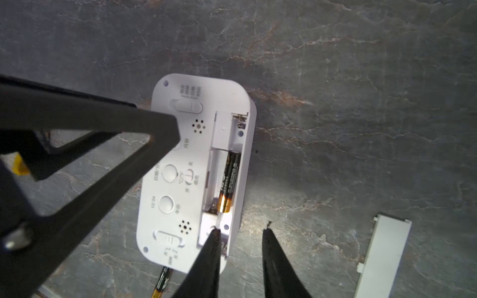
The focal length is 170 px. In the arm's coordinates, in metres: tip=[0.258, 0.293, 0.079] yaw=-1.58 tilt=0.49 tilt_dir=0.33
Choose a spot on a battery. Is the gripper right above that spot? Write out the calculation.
Battery: pixel (229, 180)
Spot straight below the gripper: (252, 200)
Gap right in the image ≈ -0.011 m
Gap up in the image ≈ 0.027 m
Image right, in the arm's axes = (cos(yaw), sin(yaw)) = (cos(-1.58), sin(-1.58)) = (-0.009, -1.000)
Image up, in the arm's axes = (-sin(yaw), cos(yaw)) = (1.000, -0.009)
Move = gap right * image right + gap up * image up = -0.011 * (-0.009, -1.000) + 0.027 * (1.000, -0.009) = (0.027, 0.011) m
New position = tip + move = (0.258, 0.293) + (0.027, 0.011) = (0.285, 0.304) m
Distance to move = sqrt(0.027^2 + 0.011^2) = 0.029 m
Lined up (within 0.02 m)? 0.029 >= 0.02, so no
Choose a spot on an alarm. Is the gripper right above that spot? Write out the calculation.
Alarm: pixel (180, 167)
Spot straight below the gripper: (252, 200)
Gap right in the image ≈ -0.048 m
Gap up in the image ≈ 0.035 m
Image right, in the arm's axes = (cos(yaw), sin(yaw)) = (cos(-1.58), sin(-1.58)) = (-0.009, -1.000)
Image up, in the arm's axes = (-sin(yaw), cos(yaw)) = (1.000, -0.009)
Move = gap right * image right + gap up * image up = -0.048 * (-0.009, -1.000) + 0.035 * (1.000, -0.009) = (0.035, 0.048) m
New position = tip + move = (0.258, 0.293) + (0.035, 0.048) = (0.293, 0.341) m
Distance to move = sqrt(0.035^2 + 0.048^2) = 0.059 m
Lined up (within 0.02 m)? 0.059 >= 0.02, so no
